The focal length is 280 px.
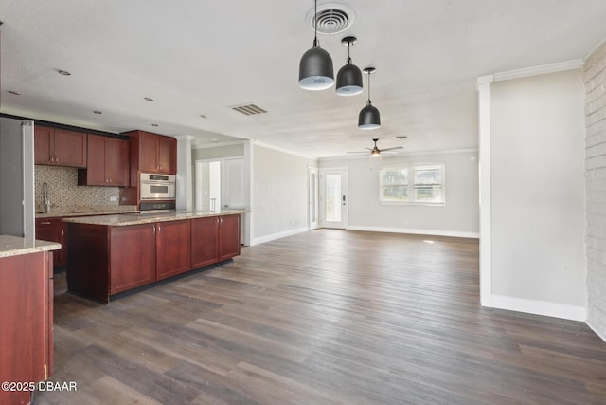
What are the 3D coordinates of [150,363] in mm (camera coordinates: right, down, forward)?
(-1123, 1182, 2072)

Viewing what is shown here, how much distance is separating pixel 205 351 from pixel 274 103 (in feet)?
10.6

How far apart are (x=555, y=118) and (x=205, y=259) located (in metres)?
4.76

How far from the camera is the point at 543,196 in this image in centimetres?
294

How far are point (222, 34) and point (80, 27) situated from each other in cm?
109

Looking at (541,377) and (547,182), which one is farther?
(547,182)

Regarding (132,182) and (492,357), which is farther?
(132,182)

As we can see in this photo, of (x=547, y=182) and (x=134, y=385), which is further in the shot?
(x=547, y=182)

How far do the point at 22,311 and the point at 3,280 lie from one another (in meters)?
0.22

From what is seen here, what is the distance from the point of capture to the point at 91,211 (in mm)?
5277

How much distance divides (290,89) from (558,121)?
9.49 feet

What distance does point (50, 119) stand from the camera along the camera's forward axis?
498cm

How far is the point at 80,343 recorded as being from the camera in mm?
2350

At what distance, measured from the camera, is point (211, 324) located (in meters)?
2.69

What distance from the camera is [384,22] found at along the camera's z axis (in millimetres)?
2139

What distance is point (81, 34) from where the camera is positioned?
91.2 inches

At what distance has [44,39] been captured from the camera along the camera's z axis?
7.80ft

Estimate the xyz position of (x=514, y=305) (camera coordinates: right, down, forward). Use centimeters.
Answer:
(228, 111, 304)

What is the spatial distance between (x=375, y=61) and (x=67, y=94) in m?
3.90

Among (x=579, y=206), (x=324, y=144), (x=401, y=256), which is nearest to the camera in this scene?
(x=579, y=206)

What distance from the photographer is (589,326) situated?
264 cm

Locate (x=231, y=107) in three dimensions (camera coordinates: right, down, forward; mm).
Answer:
(-1081, -1432, 4266)

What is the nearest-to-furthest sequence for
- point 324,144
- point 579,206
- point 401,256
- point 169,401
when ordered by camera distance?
point 169,401, point 579,206, point 401,256, point 324,144
